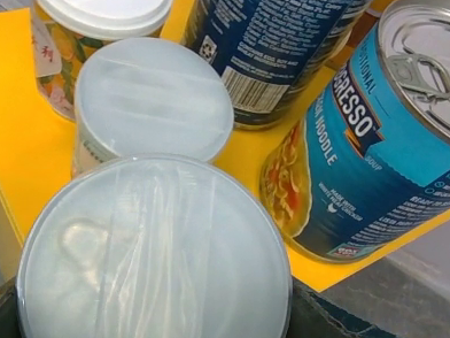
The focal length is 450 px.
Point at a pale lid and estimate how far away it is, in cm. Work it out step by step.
Location: (150, 95)
Edges: (76, 93), (230, 102)
Apparent size = sqrt((230 - 76)**2 + (102 - 93)**2) = 154 px
Physical size ~ 6.5 cm
Depth = focal length * physical size / apparent size = 450 * 6.5 / 154 = 19.0 cm
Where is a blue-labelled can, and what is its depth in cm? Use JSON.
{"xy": [420, 121], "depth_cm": 15.9}
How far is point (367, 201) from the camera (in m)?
0.20
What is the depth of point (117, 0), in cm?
19.8
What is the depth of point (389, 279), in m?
0.69
